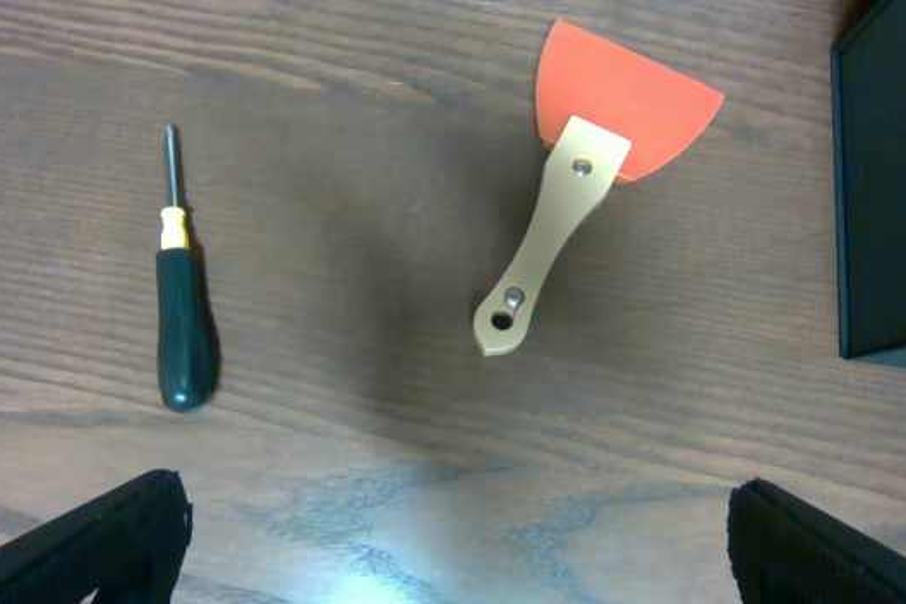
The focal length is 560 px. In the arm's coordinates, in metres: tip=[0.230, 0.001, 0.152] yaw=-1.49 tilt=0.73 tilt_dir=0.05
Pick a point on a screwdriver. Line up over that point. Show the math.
Screwdriver: at (186, 335)
Going straight down, the gripper lands at: (449, 480)
Gap right in the picture ≈ -0.119 m
Gap up in the picture ≈ 0.062 m
Picture right, in the arm's axes = (cos(yaw), sin(yaw)) = (cos(-1.49), sin(-1.49)) = (0.081, -0.997)
Picture up, in the arm's axes = (-sin(yaw), cos(yaw)) = (0.997, 0.081)
Move = gap right × picture right + gap up × picture up = -0.119 × (0.081, -0.997) + 0.062 × (0.997, 0.081) = (0.052, 0.124) m
Goal = tip + move = (0.230, 0.001) + (0.052, 0.124) = (0.282, 0.125) m
Length of the move = √(0.052² + 0.124²) = 0.134 m
Already lined up (within 0.02 m)? 0.134 ≥ 0.02, so no
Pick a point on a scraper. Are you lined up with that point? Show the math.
Scraper: at (623, 110)
Going straight down, the gripper lands at: (449, 480)
Gap right in the picture ≈ 0.089 m
Gap up in the picture ≈ 0.185 m
Picture right, in the arm's axes = (cos(yaw), sin(yaw)) = (cos(-1.49), sin(-1.49)) = (0.081, -0.997)
Picture up, in the arm's axes = (-sin(yaw), cos(yaw)) = (0.997, 0.081)
Move = gap right × picture right + gap up × picture up = 0.089 × (0.081, -0.997) + 0.185 × (0.997, 0.081) = (0.192, -0.074) m
Goal = tip + move = (0.230, 0.001) + (0.192, -0.074) = (0.422, -0.073) m
Length of the move = √(0.192² + (-0.074)²) = 0.206 m
Lined up (within 0.02 m)? 0.206 ≥ 0.02, so no
